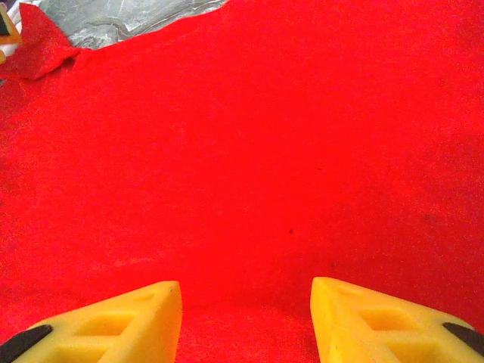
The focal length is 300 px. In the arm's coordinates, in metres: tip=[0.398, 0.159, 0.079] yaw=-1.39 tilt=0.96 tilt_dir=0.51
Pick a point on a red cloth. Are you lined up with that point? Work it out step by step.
Red cloth: pixel (243, 151)
Spot straight below the gripper: (296, 302)
Offset right in the picture ≈ -0.024 m
Offset up in the picture ≈ 0.087 m
Picture right, in the arm's axes = (cos(yaw), sin(yaw)) = (cos(-1.39), sin(-1.39)) = (0.180, -0.984)
Picture up, in the arm's axes = (-sin(yaw), cos(yaw)) = (0.984, 0.180)
Move = offset right × picture right + offset up × picture up = -0.024 × (0.180, -0.984) + 0.087 × (0.984, 0.180) = (0.081, 0.039) m
New position = tip + move = (0.398, 0.159) + (0.081, 0.039) = (0.479, 0.198) m
Length of the move = √(0.081² + 0.039²) = 0.090 m
Lined up (within 0.02 m)? 0.090 ≥ 0.02, so no
